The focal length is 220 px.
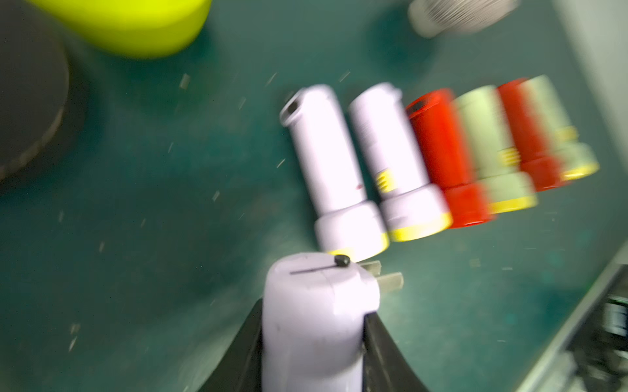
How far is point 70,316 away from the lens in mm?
125

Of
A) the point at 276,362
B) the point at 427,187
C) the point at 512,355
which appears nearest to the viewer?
the point at 276,362

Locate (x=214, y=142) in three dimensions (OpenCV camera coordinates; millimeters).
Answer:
(-72, -33, 165)

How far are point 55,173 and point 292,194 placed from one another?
0.15 metres

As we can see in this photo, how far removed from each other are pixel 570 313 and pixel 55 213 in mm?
519

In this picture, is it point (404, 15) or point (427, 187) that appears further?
point (404, 15)

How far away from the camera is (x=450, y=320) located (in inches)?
8.42

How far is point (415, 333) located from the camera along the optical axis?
0.20 metres

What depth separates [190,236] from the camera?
0.15 meters

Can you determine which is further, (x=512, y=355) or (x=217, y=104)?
(x=512, y=355)

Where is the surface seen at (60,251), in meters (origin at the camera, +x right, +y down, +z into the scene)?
(-0.146, 0.034, 0.128)

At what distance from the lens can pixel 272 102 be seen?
0.609 feet

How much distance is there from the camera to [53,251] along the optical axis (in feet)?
0.42

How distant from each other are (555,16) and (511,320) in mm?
489

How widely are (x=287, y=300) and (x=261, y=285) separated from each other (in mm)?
102

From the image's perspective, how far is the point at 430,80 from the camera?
254mm

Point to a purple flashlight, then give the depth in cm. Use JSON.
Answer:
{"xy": [316, 322], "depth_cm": 6.7}

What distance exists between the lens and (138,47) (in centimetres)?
13.5
